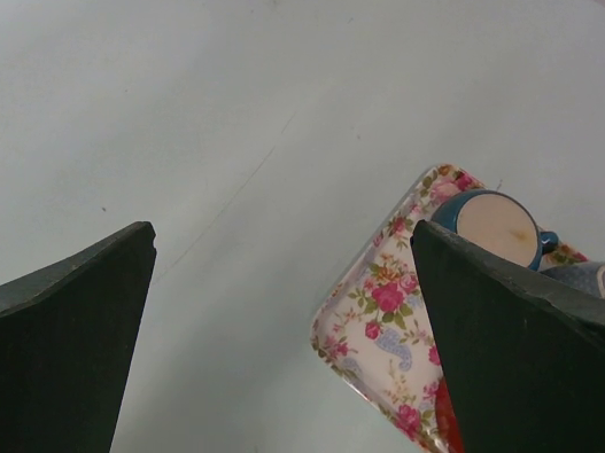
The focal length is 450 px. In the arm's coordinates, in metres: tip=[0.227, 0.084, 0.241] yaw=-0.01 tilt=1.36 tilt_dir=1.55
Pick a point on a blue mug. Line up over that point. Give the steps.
Blue mug: at (489, 218)
Spot straight below the gripper: (264, 333)
Error right in the picture ≈ 0.165 m
Error up in the picture ≈ 0.075 m
Picture right, in the arm's axes = (cos(yaw), sin(yaw)) = (cos(-0.01), sin(-0.01)) = (1.000, -0.010)
Picture up, in the arm's axes = (-sin(yaw), cos(yaw)) = (0.010, 1.000)
Move = error right · picture right + error up · picture up = 0.165 · (1.000, -0.010) + 0.075 · (0.010, 1.000) = (0.166, 0.073) m
Target = tip + move = (0.227, 0.084) + (0.166, 0.073) = (0.393, 0.157) m
Distance to move = √(0.166² + 0.073²) = 0.181 m
Lined up already (within 0.02 m)? 0.181 ≥ 0.02, so no
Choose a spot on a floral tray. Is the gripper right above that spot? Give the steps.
Floral tray: at (371, 332)
Spot straight below the gripper: (264, 333)
Error right in the picture ≈ 0.085 m
Error up in the picture ≈ 0.002 m
Picture right, in the arm's axes = (cos(yaw), sin(yaw)) = (cos(-0.01), sin(-0.01)) = (1.000, -0.010)
Picture up, in the arm's axes = (-sin(yaw), cos(yaw)) = (0.010, 1.000)
Move = error right · picture right + error up · picture up = 0.085 · (1.000, -0.010) + 0.002 · (0.010, 1.000) = (0.085, 0.001) m
Target = tip + move = (0.227, 0.084) + (0.085, 0.001) = (0.312, 0.085) m
Distance to move = √(0.085² + 0.001²) = 0.085 m
Lined up (within 0.02 m)? 0.085 ≥ 0.02, so no
